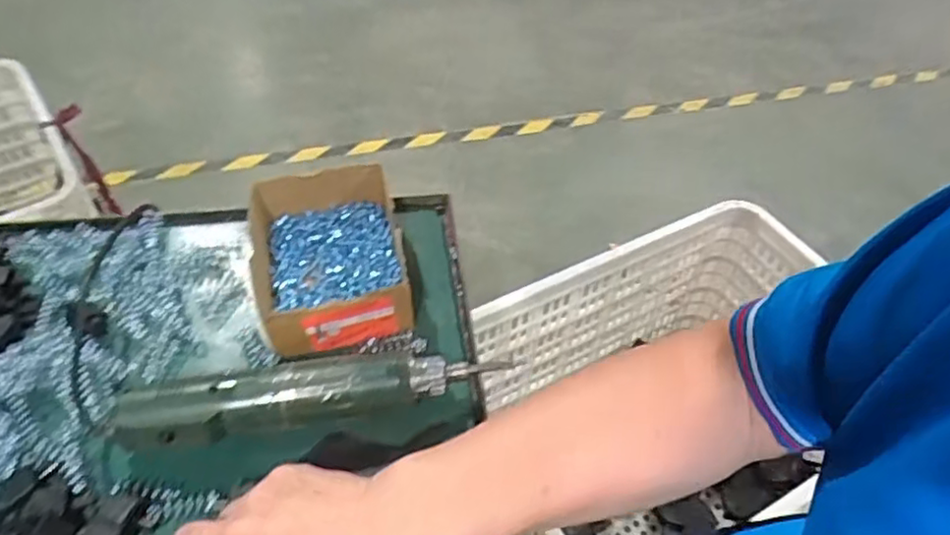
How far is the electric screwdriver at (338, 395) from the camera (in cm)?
43.4
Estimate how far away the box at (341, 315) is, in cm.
50.6
